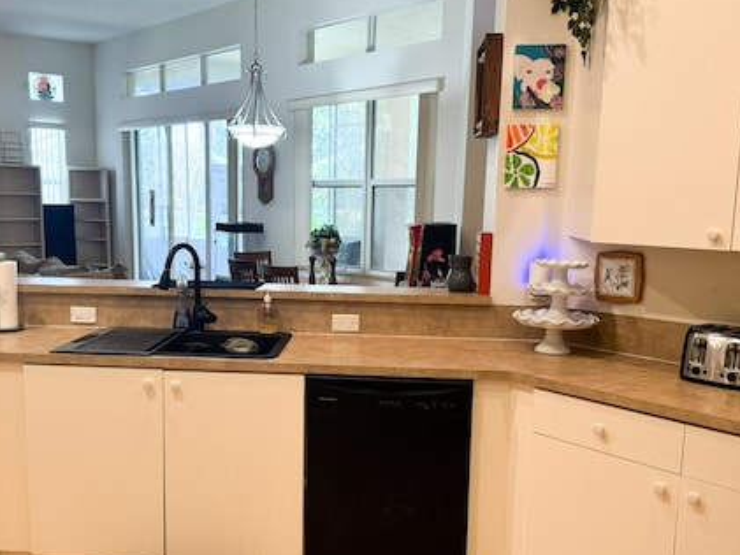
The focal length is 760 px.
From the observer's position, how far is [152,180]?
371 inches

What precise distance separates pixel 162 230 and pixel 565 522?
7630 millimetres

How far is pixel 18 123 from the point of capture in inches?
371

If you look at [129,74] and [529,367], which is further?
[129,74]

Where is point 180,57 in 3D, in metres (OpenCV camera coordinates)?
(-2.16, -2.49, 8.65)

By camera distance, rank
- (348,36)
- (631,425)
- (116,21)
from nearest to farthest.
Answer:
1. (631,425)
2. (348,36)
3. (116,21)

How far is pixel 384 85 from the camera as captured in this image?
6.35 m

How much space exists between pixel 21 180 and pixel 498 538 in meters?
8.30

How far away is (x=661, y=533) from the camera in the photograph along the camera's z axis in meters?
2.27

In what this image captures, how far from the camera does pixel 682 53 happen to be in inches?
97.4

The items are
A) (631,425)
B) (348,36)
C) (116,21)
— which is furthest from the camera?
(116,21)

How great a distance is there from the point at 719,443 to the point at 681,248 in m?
0.71

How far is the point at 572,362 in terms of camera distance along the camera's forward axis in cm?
277

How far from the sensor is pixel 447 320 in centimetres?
317

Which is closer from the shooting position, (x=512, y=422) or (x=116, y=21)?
(x=512, y=422)

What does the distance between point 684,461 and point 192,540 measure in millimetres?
1715

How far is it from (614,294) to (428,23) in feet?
12.6

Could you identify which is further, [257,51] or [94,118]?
[94,118]

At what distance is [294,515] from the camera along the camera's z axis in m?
2.71

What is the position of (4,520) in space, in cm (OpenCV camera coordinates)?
(-140, 93, 277)

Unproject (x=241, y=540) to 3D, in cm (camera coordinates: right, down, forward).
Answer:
(-48, 98, 274)

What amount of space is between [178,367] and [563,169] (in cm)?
165

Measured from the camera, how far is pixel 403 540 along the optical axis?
105 inches
